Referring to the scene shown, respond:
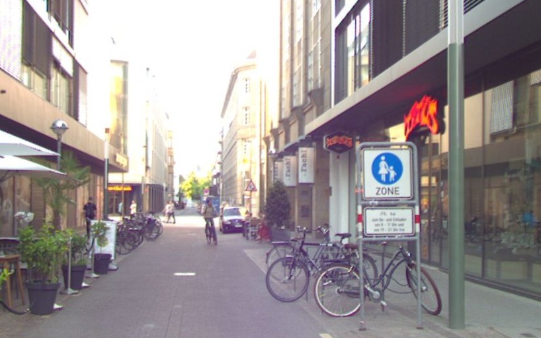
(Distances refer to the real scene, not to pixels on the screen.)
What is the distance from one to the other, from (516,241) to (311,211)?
18.6m

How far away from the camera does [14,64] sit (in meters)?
20.9

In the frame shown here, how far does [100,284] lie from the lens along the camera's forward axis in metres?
12.8

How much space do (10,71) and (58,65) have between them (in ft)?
24.2

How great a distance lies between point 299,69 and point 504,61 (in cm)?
2318

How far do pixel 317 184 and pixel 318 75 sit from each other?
16.8 feet

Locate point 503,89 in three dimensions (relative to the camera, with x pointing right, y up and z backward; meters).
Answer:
(4.86, 1.61, -14.34)

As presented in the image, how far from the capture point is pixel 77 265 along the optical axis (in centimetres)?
1169

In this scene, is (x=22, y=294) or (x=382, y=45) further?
(x=382, y=45)

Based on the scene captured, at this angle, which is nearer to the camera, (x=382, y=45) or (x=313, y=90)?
(x=382, y=45)

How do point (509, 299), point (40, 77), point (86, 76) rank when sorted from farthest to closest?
point (86, 76), point (40, 77), point (509, 299)

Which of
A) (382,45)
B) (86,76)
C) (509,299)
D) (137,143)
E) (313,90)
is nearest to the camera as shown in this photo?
(509,299)

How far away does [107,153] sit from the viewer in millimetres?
26392

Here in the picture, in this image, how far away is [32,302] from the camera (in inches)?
393

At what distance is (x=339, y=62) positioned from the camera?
77.6 ft

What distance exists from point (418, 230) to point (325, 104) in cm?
1894

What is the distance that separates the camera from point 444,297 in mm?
10375

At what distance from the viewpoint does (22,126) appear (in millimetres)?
18066

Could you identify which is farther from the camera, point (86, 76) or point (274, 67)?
point (274, 67)

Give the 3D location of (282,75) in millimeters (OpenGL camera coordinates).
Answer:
(636, 5626, -41241)

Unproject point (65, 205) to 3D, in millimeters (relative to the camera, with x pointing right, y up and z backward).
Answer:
(-5260, -905, -16539)

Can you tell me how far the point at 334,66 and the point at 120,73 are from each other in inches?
2002

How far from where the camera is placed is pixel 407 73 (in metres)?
12.9
